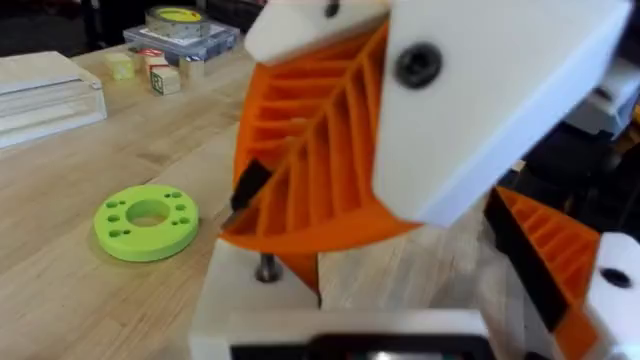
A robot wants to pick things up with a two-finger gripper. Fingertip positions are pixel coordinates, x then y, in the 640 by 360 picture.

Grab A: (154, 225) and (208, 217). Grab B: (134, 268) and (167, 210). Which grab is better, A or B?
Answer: A

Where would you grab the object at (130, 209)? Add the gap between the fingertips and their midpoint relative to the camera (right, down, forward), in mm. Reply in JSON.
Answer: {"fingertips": [[123, 282], [155, 219]], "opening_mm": 74, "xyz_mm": [-158, 58, 325]}

